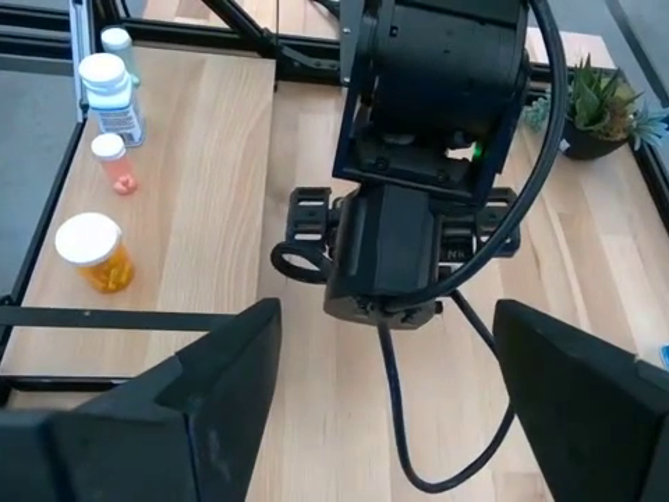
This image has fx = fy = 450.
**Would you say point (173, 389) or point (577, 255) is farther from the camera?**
Point (577, 255) sits farther back.

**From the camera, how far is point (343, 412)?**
About 41.6 cm from the camera.

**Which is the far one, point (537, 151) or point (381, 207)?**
I'd go with point (537, 151).

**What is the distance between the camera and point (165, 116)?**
Point (165, 116) sits about 50.6 cm away.

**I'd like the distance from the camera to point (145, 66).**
It's about 54.1 cm away.

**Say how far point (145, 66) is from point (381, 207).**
Roughly 45.4 cm in a straight line.

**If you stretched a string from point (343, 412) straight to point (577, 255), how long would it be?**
Just about 34.1 cm.

